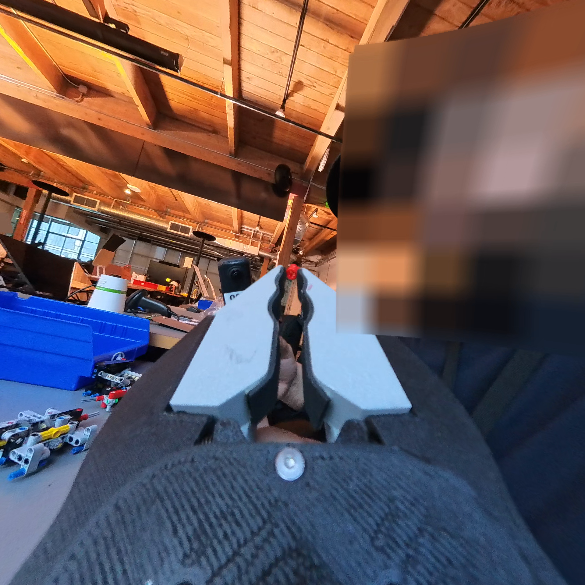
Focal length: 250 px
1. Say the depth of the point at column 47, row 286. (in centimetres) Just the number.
239.0
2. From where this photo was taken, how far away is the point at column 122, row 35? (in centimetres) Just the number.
231.8
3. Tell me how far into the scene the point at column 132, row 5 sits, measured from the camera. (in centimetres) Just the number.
238.9
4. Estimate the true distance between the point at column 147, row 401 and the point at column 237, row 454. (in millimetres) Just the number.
31
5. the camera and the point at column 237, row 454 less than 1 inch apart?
no
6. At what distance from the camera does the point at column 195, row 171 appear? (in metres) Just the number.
4.141
